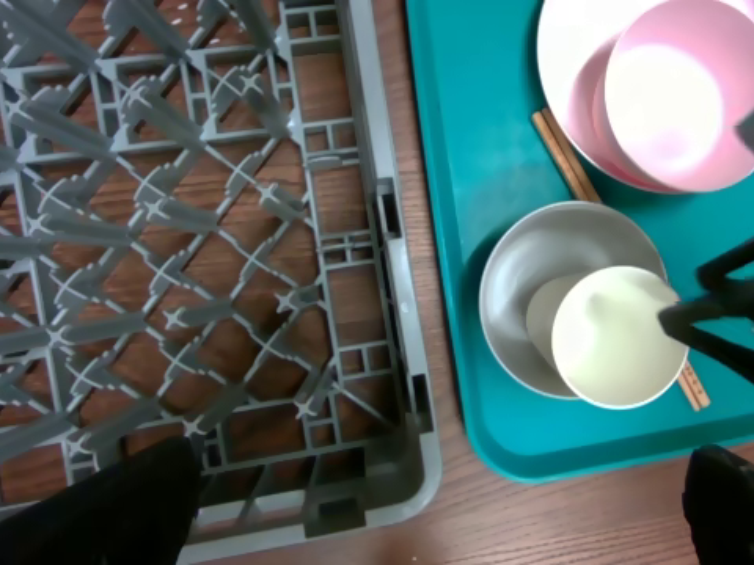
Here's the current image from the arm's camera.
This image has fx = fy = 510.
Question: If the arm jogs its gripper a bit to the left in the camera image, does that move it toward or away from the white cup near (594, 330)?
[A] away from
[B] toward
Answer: A

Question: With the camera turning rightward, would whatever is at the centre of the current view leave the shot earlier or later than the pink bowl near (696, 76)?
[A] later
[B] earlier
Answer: B

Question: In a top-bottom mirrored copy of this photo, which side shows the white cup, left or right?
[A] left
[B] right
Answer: B

